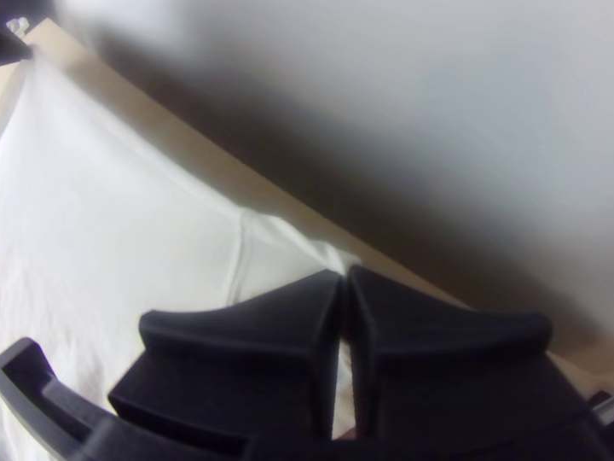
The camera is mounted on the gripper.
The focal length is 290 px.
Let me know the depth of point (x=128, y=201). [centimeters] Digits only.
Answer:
19.4
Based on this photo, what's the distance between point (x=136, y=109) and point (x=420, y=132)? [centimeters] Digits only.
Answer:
26.5
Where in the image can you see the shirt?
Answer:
(x=109, y=204)
